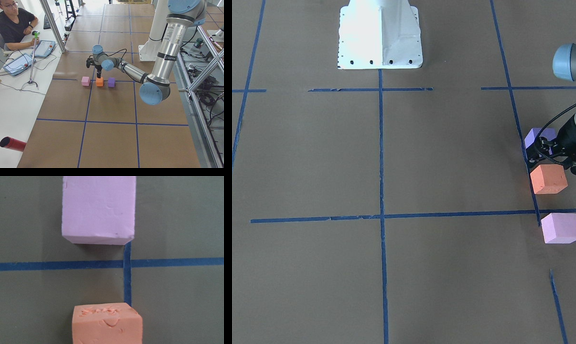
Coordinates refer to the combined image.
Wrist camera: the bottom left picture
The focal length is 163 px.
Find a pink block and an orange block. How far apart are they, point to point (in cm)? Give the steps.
Pink block: pixel (98, 209), depth ≈ 13.8 cm
Orange block: pixel (106, 325), depth ≈ 13.5 cm
Difference in the image plane ≈ 9.7 cm
Depth difference = 13.8 - 13.5 = 0.3 cm
Straight-line distance = √(difference in the image plane² + depth difference²) = √(9.7² + 0.3²) = 9.7 cm
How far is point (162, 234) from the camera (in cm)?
20.4
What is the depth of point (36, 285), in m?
0.190
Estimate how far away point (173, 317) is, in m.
0.205
